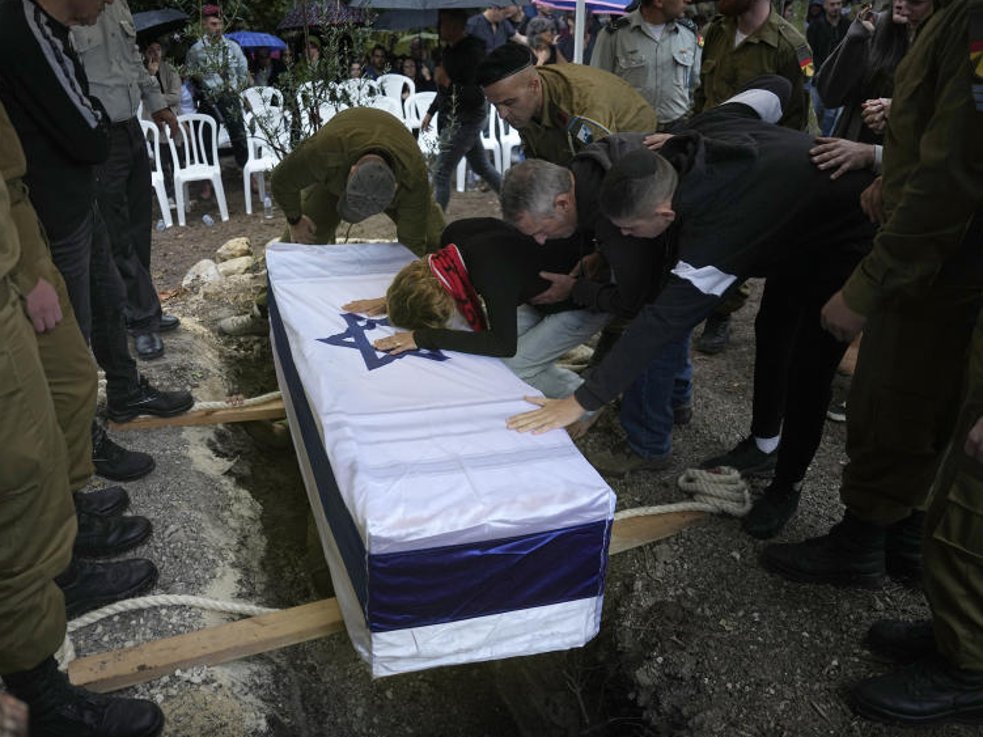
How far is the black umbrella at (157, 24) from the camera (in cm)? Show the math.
Endpoints: (134, 25), (189, 18)
Physical span ≈ 41.0 cm
Apparent span = √((189 - 134)² + (25 - 18)²) = 55 px
Focal length ≈ 770 px
Distance = focal length · physical span / apparent span = 770 · 41.0 / 55 = 574.0 cm
